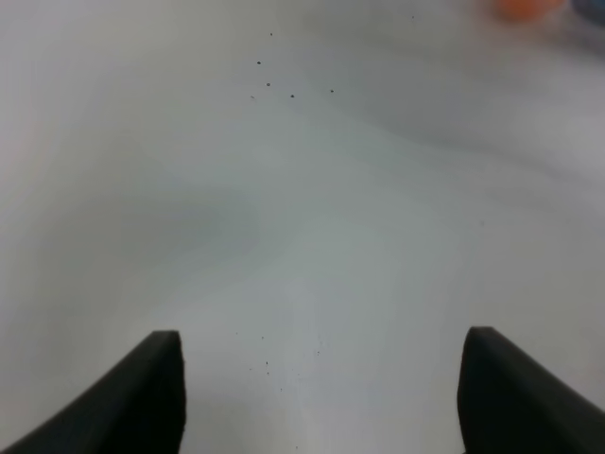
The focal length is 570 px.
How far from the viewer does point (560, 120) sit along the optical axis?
1.348 ft

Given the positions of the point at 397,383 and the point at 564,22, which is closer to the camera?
the point at 397,383

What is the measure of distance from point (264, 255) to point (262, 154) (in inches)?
2.98

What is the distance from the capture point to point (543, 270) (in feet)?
1.154

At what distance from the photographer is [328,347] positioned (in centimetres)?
32.7

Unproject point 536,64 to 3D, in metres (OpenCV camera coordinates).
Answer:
(0.175, -0.118, 0.431)

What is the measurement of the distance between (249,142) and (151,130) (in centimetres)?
6.7

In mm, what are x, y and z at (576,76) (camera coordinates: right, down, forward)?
(203, -109, 429)

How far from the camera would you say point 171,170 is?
0.382 metres

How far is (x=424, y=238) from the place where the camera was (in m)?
0.361

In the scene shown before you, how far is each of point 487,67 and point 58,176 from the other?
31.1 cm

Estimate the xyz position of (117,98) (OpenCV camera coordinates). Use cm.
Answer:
(-12.8, -8.7, 40.3)

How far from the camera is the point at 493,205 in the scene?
0.375 meters

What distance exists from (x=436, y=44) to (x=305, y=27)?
9.8 centimetres

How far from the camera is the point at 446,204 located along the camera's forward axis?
1.230 feet

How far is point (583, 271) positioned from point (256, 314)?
199mm

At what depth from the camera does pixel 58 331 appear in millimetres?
328

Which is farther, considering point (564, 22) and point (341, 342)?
point (564, 22)

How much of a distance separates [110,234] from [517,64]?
313 mm

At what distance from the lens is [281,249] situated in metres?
0.356
